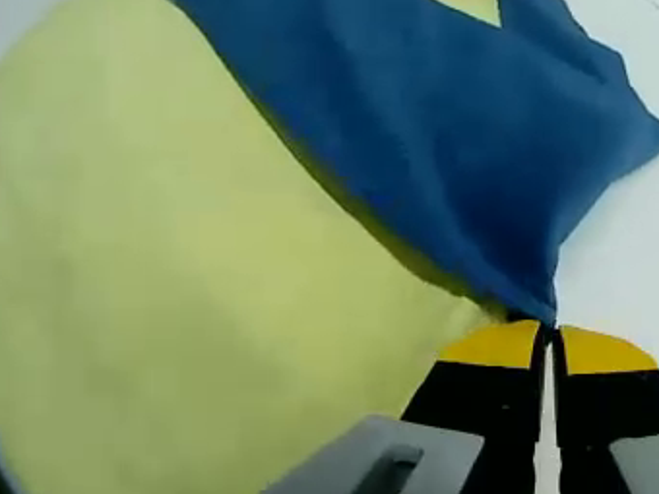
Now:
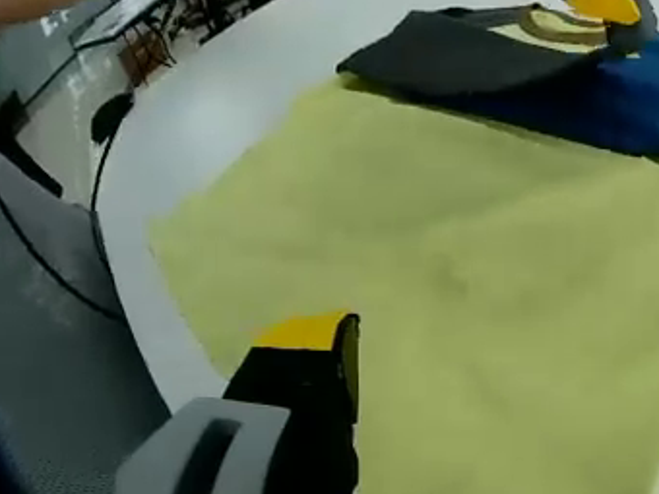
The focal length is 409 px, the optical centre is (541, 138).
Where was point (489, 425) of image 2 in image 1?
out of view
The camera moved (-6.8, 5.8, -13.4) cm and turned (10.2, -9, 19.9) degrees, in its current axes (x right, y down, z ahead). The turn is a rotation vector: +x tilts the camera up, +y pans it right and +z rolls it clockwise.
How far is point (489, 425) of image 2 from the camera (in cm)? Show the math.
Same point in image 1: out of view, so can't triangulate
Estimated depth ≈ 14.1 cm
